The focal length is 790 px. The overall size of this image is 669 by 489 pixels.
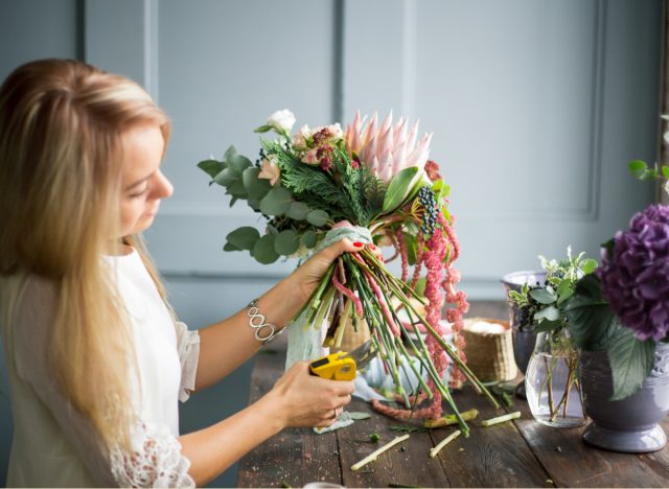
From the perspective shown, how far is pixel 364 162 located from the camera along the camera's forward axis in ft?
4.43

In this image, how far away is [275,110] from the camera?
2.45 m

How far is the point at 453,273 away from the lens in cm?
144

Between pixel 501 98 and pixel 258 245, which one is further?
pixel 501 98

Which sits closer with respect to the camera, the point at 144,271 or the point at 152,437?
the point at 152,437

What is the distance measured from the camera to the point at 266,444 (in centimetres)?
134

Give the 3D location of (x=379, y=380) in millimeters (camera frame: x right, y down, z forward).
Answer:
(94, 281, 1634)

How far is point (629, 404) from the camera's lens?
4.02 ft

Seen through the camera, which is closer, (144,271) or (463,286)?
(144,271)

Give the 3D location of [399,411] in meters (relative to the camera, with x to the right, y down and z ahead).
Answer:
(0.12, 0.31, 1.47)

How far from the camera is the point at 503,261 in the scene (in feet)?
8.20

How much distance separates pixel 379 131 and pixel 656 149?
141 cm

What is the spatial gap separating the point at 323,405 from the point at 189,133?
1416 mm

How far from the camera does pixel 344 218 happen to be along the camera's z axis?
1.40 meters

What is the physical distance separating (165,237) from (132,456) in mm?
1484

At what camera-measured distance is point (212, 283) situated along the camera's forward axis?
8.17ft

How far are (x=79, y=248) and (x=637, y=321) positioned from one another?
711mm

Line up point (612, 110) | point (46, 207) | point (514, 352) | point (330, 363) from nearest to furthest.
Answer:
point (46, 207), point (330, 363), point (514, 352), point (612, 110)

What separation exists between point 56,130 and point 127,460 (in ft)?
1.40

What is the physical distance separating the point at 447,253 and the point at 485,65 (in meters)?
1.14

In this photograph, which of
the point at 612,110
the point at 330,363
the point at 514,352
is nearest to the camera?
the point at 330,363

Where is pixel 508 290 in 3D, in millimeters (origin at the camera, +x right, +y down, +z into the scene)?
(340, 91, 1550)

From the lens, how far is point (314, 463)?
1254mm
